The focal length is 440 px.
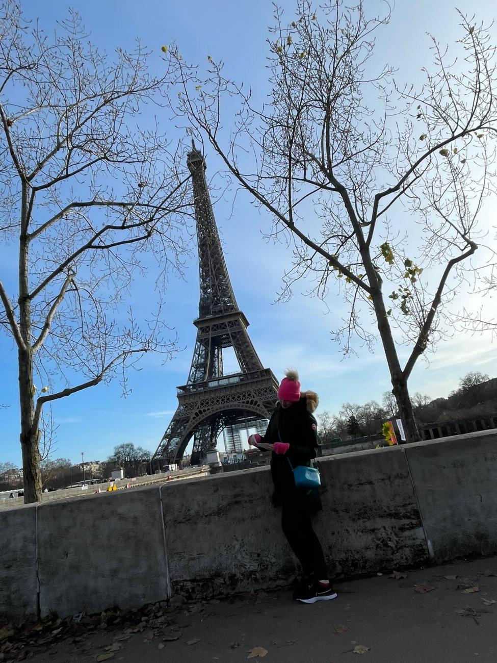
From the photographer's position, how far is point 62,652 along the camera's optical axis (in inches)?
126

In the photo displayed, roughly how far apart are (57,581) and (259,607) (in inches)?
71.2

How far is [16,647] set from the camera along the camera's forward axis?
339 centimetres

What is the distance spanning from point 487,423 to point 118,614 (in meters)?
55.0

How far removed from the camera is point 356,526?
13.0 ft

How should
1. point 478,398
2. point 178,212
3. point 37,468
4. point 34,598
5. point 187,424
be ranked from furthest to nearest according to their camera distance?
point 478,398 > point 187,424 > point 178,212 > point 37,468 > point 34,598

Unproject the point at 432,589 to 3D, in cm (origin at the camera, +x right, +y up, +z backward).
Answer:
(138, -194, -334)

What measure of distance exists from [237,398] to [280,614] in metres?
50.4

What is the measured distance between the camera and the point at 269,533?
3961 mm

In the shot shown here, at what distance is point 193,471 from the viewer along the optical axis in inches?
2149

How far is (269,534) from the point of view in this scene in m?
3.96

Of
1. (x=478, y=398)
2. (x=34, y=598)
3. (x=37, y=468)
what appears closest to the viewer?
(x=34, y=598)

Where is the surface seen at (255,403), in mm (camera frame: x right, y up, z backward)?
(781, -8444, -52312)

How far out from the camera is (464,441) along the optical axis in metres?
4.07

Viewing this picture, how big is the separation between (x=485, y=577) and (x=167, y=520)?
2.63 m

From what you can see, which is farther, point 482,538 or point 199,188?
point 199,188

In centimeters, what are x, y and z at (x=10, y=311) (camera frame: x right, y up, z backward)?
(-318, 27, -595)

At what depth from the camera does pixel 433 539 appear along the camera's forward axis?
3.93 m

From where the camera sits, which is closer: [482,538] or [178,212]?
[482,538]

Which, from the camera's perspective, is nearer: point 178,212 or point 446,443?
point 446,443

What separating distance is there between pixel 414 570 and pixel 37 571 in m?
3.30

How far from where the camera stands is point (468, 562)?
149 inches

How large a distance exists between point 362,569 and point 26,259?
18.8ft
